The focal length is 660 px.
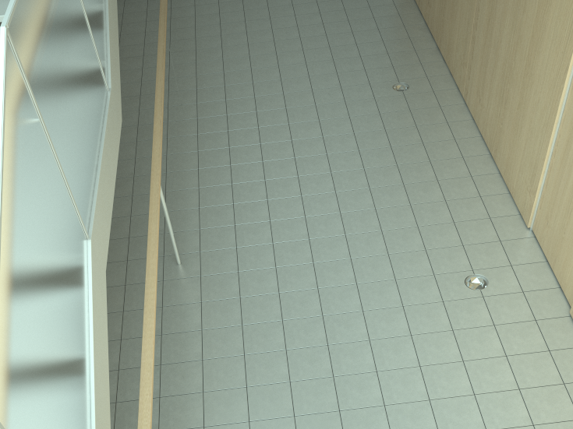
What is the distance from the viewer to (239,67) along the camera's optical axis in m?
8.75

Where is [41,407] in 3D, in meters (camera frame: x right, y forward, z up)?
(-0.92, 2.40, -0.70)

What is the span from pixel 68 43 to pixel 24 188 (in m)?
1.41

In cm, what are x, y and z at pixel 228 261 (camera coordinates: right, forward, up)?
(-51, 592, -40)

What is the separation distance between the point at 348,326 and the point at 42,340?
299cm

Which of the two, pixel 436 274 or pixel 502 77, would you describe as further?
pixel 502 77

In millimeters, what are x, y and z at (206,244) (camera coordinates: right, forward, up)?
(-715, 6129, -268)

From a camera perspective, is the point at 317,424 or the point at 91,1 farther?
the point at 91,1

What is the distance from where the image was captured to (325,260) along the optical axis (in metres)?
5.83

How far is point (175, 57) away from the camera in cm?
909

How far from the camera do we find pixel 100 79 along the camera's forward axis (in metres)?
4.62

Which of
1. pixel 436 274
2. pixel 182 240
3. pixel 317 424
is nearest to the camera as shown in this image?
pixel 317 424

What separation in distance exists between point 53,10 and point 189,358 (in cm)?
241

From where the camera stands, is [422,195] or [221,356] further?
[422,195]

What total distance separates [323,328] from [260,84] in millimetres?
3960

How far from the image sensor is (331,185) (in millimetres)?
6704

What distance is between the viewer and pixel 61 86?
3627 millimetres

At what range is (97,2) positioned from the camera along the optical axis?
497 cm

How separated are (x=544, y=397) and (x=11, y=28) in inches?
149

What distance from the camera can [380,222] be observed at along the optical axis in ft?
20.3

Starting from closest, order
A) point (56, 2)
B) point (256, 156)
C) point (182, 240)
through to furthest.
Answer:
point (56, 2)
point (182, 240)
point (256, 156)

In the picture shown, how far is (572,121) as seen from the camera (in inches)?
203

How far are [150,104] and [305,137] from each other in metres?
1.94
